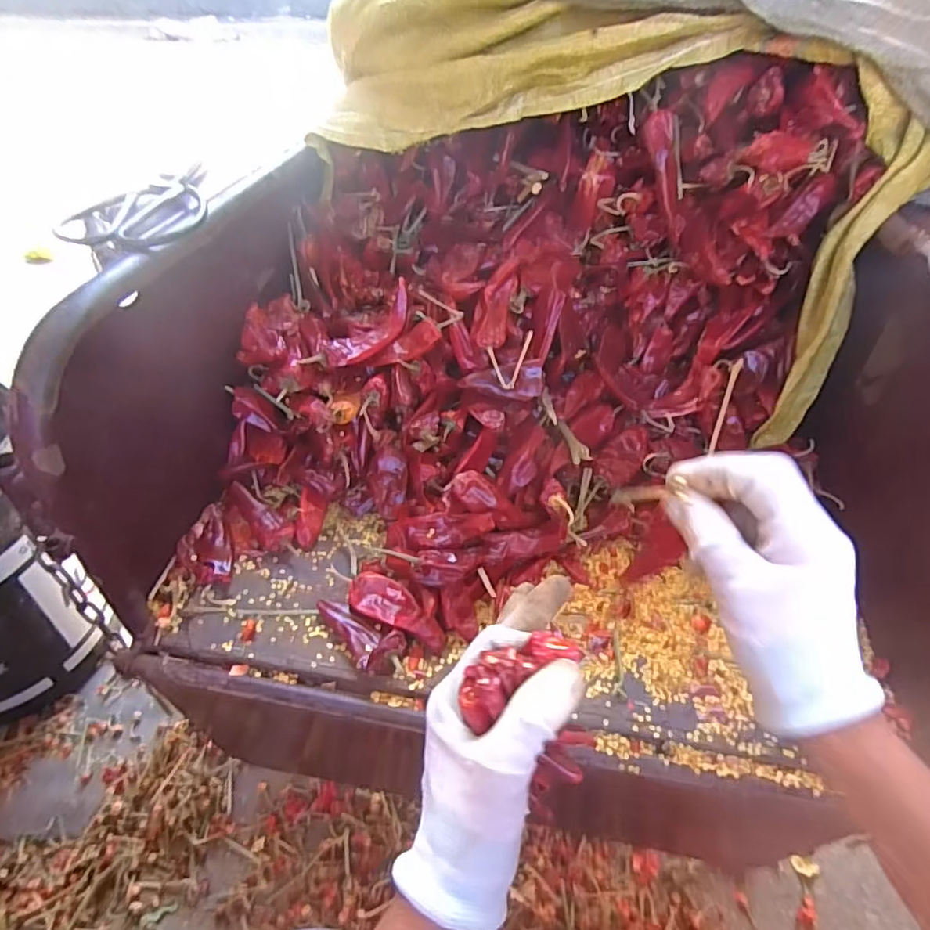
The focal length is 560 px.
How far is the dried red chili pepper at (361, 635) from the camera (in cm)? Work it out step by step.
Edges: (317, 606), (405, 649)
True size ≈ 6.9 cm
Size in pixels = √((405 - 317)² + (649 - 606)²) = 98 px
Distance from the camera = focal length · true size / size in pixels = 560 · 6.9 / 98 = 39.4 cm
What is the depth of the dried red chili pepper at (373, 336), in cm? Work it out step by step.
Edges: (322, 364), (407, 293)
True size ≈ 9.5 cm
Size in pixels = √((407 - 322)² + (364 - 293)²) = 111 px
Distance from the camera = focal length · true size / size in pixels = 560 · 9.5 / 111 = 47.9 cm
